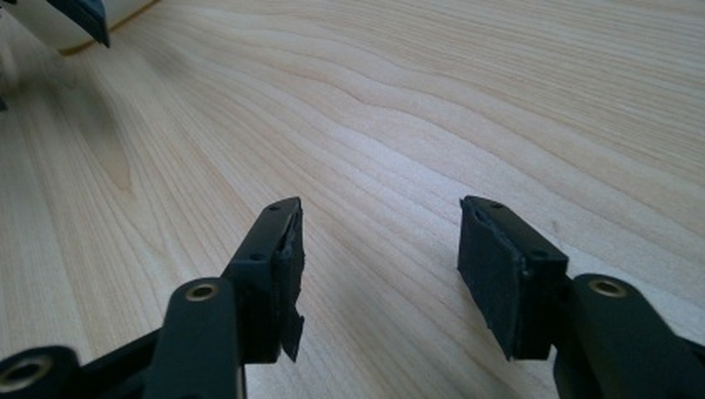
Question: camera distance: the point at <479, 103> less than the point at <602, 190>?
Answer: no

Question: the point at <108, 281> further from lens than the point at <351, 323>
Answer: yes

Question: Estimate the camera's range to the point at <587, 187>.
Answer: 117 mm

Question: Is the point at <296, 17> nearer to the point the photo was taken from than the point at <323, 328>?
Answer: no

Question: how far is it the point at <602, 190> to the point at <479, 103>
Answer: 57 mm

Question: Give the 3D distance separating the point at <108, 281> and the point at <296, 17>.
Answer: 184 mm

